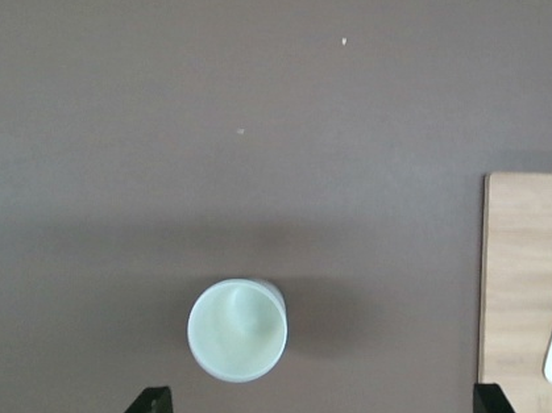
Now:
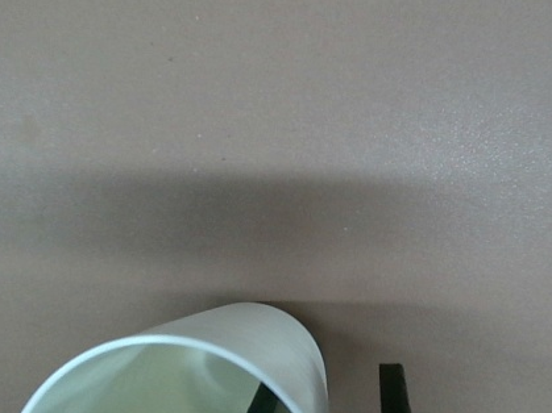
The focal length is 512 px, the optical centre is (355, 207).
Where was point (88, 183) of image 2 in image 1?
[184, 234]
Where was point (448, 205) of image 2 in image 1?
[332, 236]
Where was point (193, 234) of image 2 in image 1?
[229, 253]
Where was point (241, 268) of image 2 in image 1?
[250, 266]
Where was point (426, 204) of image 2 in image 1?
[323, 236]
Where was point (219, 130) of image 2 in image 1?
[238, 211]
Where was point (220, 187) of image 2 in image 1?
[240, 233]
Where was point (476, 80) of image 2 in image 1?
[340, 186]
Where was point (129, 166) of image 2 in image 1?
[201, 227]
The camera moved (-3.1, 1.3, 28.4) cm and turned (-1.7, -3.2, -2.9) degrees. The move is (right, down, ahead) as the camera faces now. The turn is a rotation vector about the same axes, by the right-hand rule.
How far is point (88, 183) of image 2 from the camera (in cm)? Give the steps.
In image 1: (184, 234)
Lens distortion: small
Without the rotation = (184, 234) rotated by (1.7, 3.2, 2.9) degrees = (215, 211)
Parallax in x = 215 - 88 = 127 px
Pixels from centre = 215 - 355 = -140 px
Depth = (focal length * move right - pixels from centre * move ahead) / parallax = (512 * (-3.1) - (-140) * 28.4) / 127 = (-1587.2 - (-3976)) / 127 = 2388.8 / 127 = 18.8 cm
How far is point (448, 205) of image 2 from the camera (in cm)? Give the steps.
In image 1: (332, 236)
Lens distortion: small
Without the rotation = (332, 236) rotated by (1.7, 3.2, 2.9) degrees = (360, 220)
Parallax in x = 360 - 448 = -88 px
Pixels from centre = 360 - 355 = 5 px
Depth = (focal length * move right - pixels from centre * move ahead) / parallax = (512 * (-3.1) - 5 * 28.4) / (-88) = (-1587.2 - 142) / (-88) = -1729.2 / (-88) = 19.7 cm
